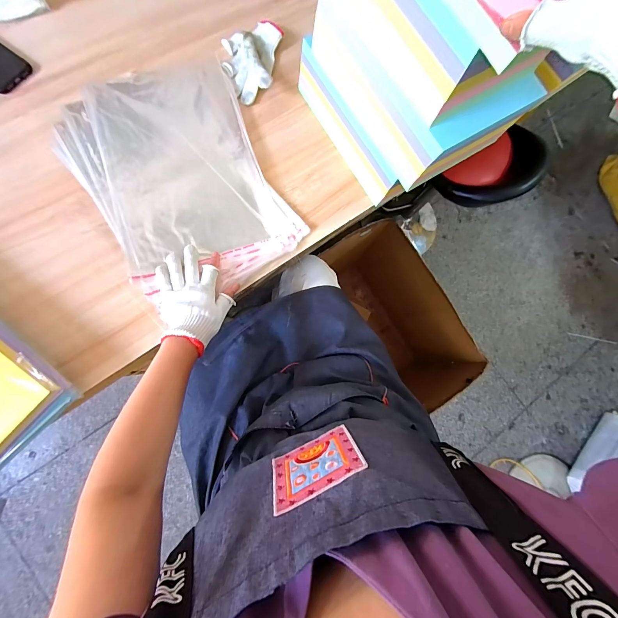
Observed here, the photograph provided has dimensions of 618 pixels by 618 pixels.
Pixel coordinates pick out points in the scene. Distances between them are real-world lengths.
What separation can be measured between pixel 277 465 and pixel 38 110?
683mm

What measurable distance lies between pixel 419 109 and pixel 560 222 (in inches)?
64.89

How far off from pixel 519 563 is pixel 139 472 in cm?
34.7

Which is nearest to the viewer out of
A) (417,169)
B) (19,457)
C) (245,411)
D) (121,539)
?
(121,539)

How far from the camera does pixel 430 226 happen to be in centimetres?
166.2

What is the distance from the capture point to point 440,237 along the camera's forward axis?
148.6 cm

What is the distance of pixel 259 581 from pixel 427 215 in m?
1.755

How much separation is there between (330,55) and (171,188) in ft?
1.115

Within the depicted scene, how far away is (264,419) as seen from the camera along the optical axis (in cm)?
42.9

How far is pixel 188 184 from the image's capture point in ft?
1.764

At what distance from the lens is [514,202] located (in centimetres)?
153.5

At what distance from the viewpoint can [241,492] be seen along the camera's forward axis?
267 mm

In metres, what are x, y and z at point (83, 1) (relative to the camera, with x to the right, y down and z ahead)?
(-0.427, -0.582, 0.566)

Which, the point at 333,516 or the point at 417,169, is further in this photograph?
the point at 417,169

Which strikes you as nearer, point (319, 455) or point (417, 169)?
point (319, 455)

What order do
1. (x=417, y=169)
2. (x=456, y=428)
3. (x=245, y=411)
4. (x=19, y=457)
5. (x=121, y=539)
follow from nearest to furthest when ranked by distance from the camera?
(x=121, y=539)
(x=417, y=169)
(x=245, y=411)
(x=19, y=457)
(x=456, y=428)

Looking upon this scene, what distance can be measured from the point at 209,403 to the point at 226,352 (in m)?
0.093

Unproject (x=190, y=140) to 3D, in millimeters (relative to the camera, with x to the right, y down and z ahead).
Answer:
(-214, -306, 542)

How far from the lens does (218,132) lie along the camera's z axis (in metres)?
0.544

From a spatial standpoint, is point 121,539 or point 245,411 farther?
point 245,411

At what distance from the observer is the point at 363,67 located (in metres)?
0.437

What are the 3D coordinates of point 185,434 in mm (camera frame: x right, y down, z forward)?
(-214, 218, 519)

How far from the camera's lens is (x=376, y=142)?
0.500 metres
